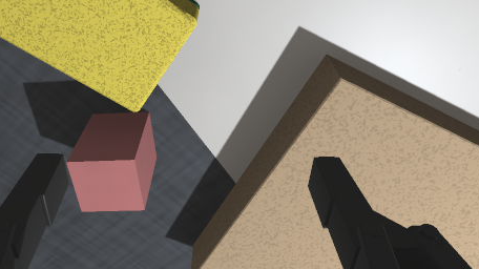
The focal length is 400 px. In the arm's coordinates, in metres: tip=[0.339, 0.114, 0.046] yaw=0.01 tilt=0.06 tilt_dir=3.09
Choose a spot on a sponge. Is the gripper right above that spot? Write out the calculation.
Sponge: pixel (79, 2)
Spot straight below the gripper: (201, 55)
Offset right in the image ≈ -0.059 m
Offset up in the image ≈ 0.038 m
Image right, in the arm's axes = (cos(yaw), sin(yaw)) = (cos(0.01), sin(0.01)) = (1.000, 0.010)
Image up, in the arm's axes = (-sin(yaw), cos(yaw)) = (-0.010, 1.000)
Move = offset right × image right + offset up × image up = -0.059 × (1.000, 0.010) + 0.038 × (-0.010, 1.000) = (-0.059, 0.037) m
Goal = tip + move = (0.339, 0.114) + (-0.059, 0.037) = (0.280, 0.151) m
Distance to move = √((-0.059)² + 0.037²) = 0.070 m
Lined up (within 0.02 m)? 0.070 ≥ 0.02, so no
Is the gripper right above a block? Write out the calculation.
Block: pixel (113, 162)
Spot straight below the gripper: (201, 55)
Offset right in the image ≈ -0.044 m
Offset up in the image ≈ -0.044 m
Image right, in the arm's axes = (cos(yaw), sin(yaw)) = (cos(0.01), sin(0.01)) = (1.000, 0.010)
Image up, in the arm's axes = (-sin(yaw), cos(yaw)) = (-0.010, 1.000)
Move = offset right × image right + offset up × image up = -0.044 × (1.000, 0.010) + (-0.044) × (-0.010, 1.000) = (-0.044, -0.044) m
Goal = tip + move = (0.339, 0.114) + (-0.044, -0.044) = (0.295, 0.070) m
Distance to move = √((-0.044)² + (-0.044)²) = 0.062 m
Lined up (within 0.02 m)? 0.062 ≥ 0.02, so no
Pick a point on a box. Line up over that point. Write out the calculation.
Box: pixel (397, 180)
Spot straight below the gripper: (201, 55)
Offset right in the image ≈ 0.118 m
Offset up in the image ≈ -0.060 m
Image right, in the arm's axes = (cos(yaw), sin(yaw)) = (cos(0.01), sin(0.01)) = (1.000, 0.010)
Image up, in the arm's axes = (-sin(yaw), cos(yaw)) = (-0.010, 1.000)
Move = offset right × image right + offset up × image up = 0.118 × (1.000, 0.010) + (-0.060) × (-0.010, 1.000) = (0.119, -0.059) m
Goal = tip + move = (0.339, 0.114) + (0.119, -0.059) = (0.458, 0.055) m
Distance to move = √(0.119² + (-0.059)²) = 0.133 m
Lined up before moving (within 0.02 m)? 0.133 ≥ 0.02, so no
